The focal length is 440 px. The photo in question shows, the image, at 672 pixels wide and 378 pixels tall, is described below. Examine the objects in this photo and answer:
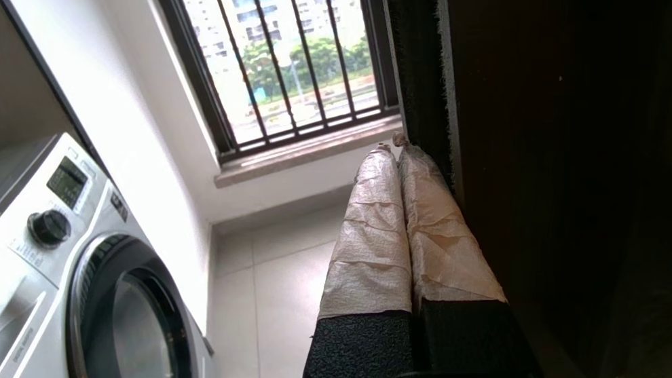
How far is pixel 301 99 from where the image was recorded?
2.142m

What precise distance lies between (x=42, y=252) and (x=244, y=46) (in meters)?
1.392

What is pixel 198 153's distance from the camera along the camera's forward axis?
75.57 inches

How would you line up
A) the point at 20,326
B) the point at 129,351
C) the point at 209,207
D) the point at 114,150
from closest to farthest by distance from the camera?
the point at 20,326 < the point at 129,351 < the point at 114,150 < the point at 209,207

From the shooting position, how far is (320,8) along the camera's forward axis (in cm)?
197.0

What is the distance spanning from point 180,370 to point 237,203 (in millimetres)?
1093

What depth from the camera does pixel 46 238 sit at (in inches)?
29.56

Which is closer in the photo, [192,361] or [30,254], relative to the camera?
[30,254]

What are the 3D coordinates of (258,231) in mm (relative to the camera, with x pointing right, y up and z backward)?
(-358, -198, -2097)

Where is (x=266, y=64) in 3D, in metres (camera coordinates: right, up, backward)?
(-0.306, 0.559, -1.989)

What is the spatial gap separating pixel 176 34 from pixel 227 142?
52.6 cm

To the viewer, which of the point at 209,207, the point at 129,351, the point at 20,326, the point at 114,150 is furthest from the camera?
the point at 209,207

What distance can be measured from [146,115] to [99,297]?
0.999 metres

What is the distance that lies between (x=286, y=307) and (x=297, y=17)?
122.3cm

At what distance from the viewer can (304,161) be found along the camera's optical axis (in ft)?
6.892

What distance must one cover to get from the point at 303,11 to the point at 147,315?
4.684ft

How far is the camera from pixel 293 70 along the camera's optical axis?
2050 millimetres

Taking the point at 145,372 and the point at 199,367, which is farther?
the point at 199,367

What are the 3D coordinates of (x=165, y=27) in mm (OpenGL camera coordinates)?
(-650, 622, -1721)

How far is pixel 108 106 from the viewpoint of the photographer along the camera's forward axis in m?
1.300

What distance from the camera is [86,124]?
112.0 centimetres

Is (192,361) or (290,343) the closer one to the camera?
(192,361)

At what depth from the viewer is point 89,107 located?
3.833 ft
